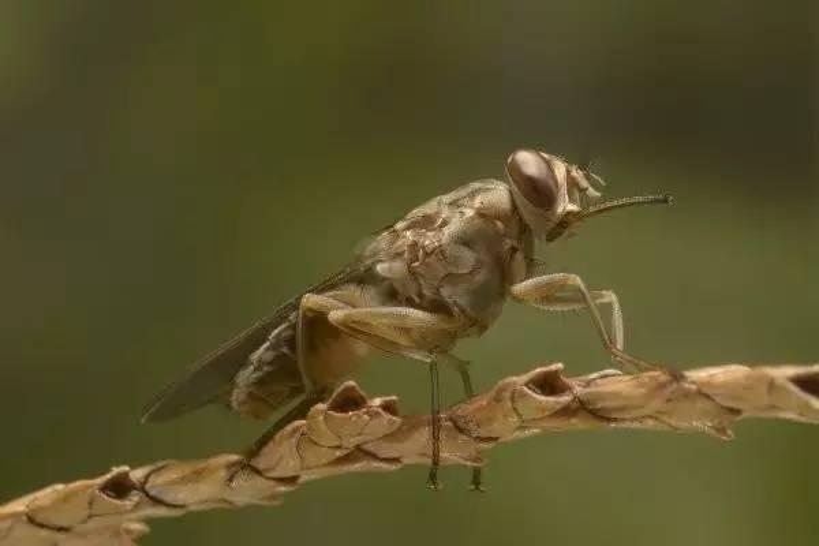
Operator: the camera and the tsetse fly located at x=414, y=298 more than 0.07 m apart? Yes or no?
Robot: No
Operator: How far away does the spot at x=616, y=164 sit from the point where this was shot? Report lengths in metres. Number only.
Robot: 0.047
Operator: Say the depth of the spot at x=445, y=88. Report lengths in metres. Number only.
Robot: 0.051
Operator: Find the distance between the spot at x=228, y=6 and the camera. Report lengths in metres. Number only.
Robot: 0.051
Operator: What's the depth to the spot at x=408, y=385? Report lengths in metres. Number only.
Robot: 0.048
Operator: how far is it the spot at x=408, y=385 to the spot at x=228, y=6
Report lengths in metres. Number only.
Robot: 0.014
